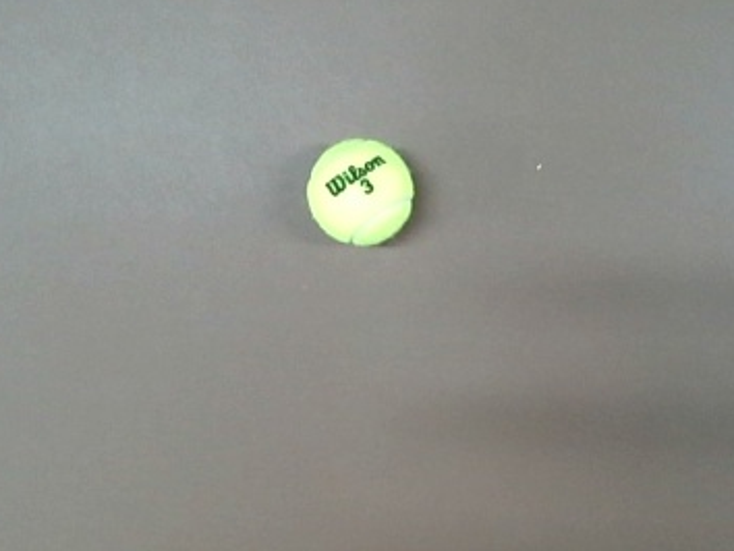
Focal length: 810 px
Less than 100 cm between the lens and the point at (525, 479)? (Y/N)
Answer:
Y
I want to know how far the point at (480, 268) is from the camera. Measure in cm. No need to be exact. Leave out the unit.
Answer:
57
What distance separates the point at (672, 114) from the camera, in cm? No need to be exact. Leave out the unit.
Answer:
55
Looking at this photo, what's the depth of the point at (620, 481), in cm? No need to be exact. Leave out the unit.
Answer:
57
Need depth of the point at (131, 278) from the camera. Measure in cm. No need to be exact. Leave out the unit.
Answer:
58
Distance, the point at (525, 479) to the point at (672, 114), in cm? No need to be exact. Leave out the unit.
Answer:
28
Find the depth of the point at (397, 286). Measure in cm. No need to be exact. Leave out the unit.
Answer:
57
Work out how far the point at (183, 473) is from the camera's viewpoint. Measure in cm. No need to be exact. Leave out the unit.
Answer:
60
